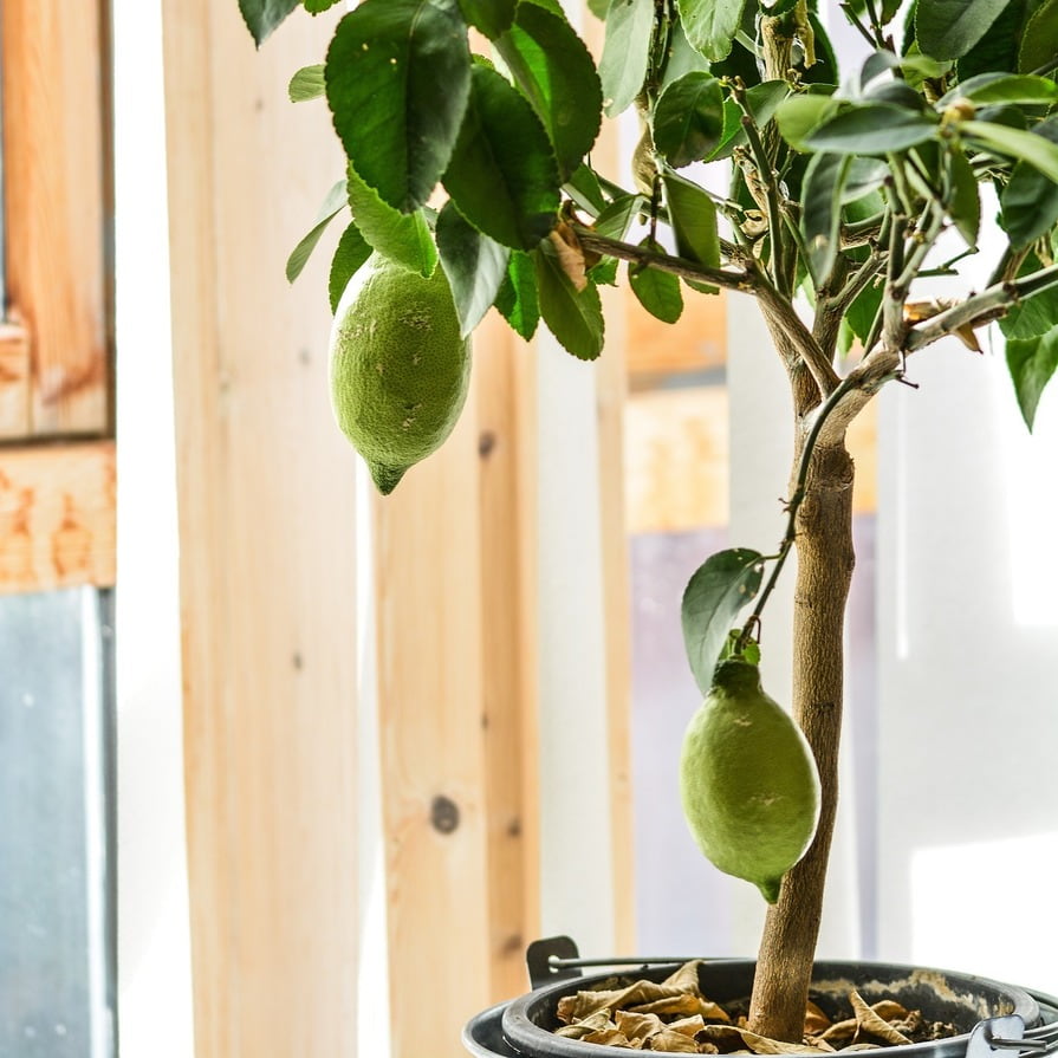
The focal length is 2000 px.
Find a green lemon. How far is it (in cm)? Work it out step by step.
Pixel: (748, 779)
Endpoints: (729, 661), (770, 902)
Size in pixels = sqrt((770 - 729)^2 + (902 - 661)^2) = 244 px
True size: about 9.3 cm
Depth = focal length * true size / size in pixels = 2000 * 9.3 / 244 = 76.2 cm
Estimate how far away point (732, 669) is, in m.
0.794
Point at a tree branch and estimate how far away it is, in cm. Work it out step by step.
Pixel: (666, 263)
Endpoints: (573, 229), (753, 286)
Size in pixels = sqrt((753 - 573)^2 + (286 - 229)^2) = 189 px
True size: about 7.4 cm
Depth = focal length * true size / size in pixels = 2000 * 7.4 / 189 = 78.3 cm
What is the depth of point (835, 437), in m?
0.859
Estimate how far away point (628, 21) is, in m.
0.866
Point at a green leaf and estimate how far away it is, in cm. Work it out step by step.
Pixel: (504, 166)
Endpoints: (482, 66), (520, 248)
Size in pixels = sqrt((520 - 482)^2 + (248 - 66)^2) = 186 px
True size: about 6.5 cm
Depth = focal length * true size / size in pixels = 2000 * 6.5 / 186 = 69.9 cm
